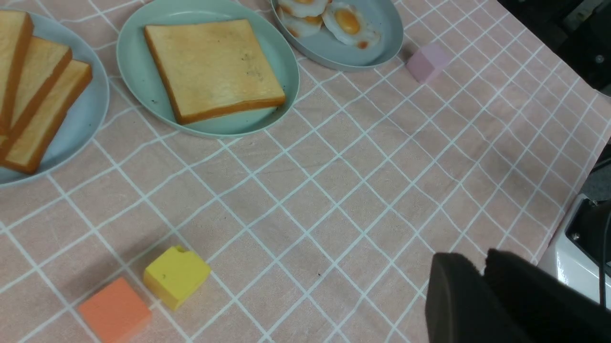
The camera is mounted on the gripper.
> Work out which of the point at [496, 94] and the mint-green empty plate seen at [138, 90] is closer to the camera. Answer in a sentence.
Between the point at [496, 94] and the mint-green empty plate seen at [138, 90], the one more in the foreground is the mint-green empty plate seen at [138, 90].
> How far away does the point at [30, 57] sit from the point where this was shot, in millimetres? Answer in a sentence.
Measured from the camera, the point at [30, 57] is 356 mm away.
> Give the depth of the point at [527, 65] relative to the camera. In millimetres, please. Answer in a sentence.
The point at [527, 65] lies at roughly 704 mm from the camera.
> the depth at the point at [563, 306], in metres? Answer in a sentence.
From where the picture was taken, the point at [563, 306] is about 0.091 m away.
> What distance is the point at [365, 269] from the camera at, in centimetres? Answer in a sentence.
Looking through the camera, the point at [365, 269] is about 41.5 cm away.
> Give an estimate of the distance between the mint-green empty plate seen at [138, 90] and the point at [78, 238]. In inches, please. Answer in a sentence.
The Euclidean distance from the mint-green empty plate seen at [138, 90] to the point at [78, 238] measures 6.2 in.
